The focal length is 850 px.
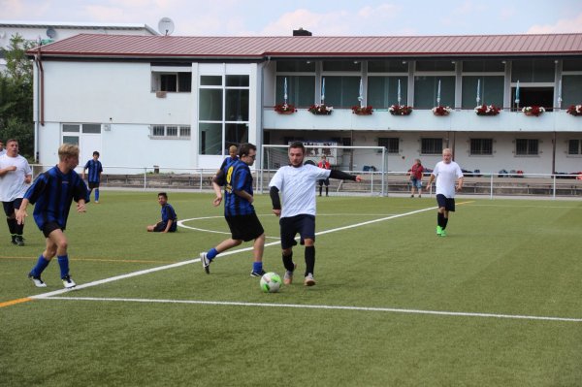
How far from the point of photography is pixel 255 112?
5372 centimetres

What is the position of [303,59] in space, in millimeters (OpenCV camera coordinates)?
(767, -8471, 54094)

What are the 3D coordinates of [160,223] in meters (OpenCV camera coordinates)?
(-2.87, 0.66, 18.78)

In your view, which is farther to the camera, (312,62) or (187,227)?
(312,62)

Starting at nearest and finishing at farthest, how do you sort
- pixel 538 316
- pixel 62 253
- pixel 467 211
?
pixel 538 316, pixel 62 253, pixel 467 211

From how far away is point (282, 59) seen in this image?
5450 cm

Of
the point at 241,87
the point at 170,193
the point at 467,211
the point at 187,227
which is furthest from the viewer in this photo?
the point at 241,87

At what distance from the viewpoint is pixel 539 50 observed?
166 ft

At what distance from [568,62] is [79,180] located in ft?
156

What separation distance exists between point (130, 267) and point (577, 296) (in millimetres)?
6183

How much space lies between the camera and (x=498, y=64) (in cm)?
5394

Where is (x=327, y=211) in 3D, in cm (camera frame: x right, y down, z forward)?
(116, 59, 2731)

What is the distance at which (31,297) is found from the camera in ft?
31.0

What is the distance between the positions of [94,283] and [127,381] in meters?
4.87

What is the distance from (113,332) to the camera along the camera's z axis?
7504 millimetres

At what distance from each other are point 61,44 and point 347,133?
19.9m

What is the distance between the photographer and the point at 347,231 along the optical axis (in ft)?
63.6

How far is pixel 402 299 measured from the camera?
31.3 ft

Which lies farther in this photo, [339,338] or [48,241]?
[48,241]

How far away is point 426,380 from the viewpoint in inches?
236

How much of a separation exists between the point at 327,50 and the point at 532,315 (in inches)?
1863

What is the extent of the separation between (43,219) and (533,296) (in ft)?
19.1
